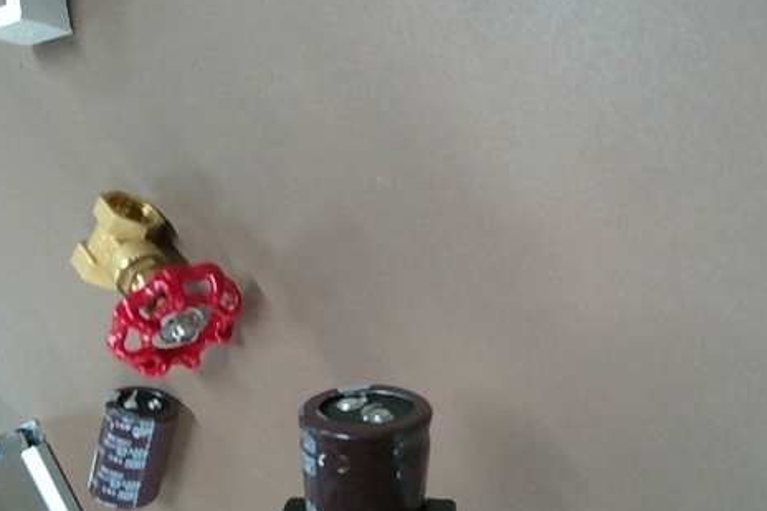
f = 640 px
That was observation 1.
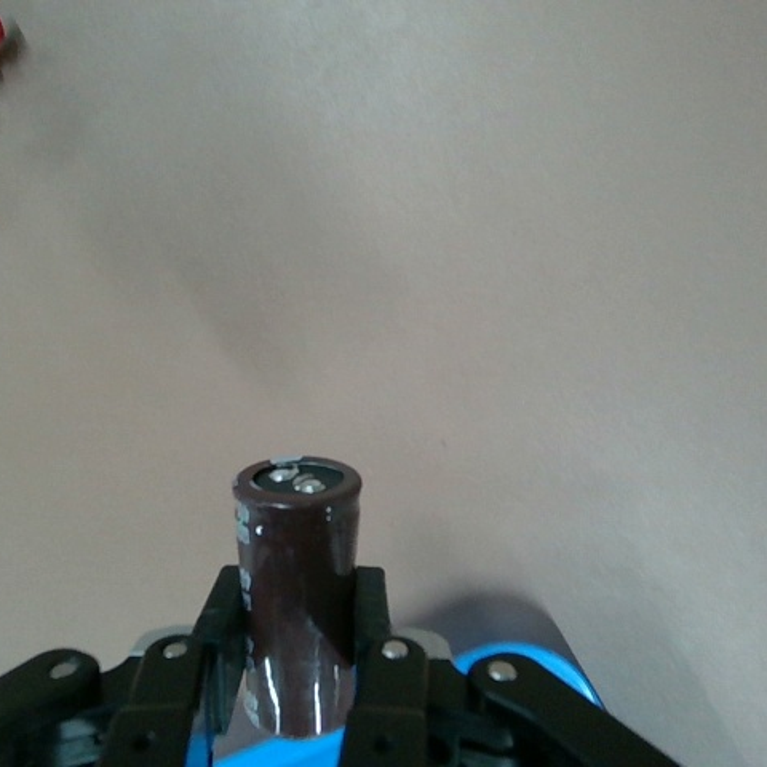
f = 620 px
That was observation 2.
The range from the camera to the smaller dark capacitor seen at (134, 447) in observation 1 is 10 in.
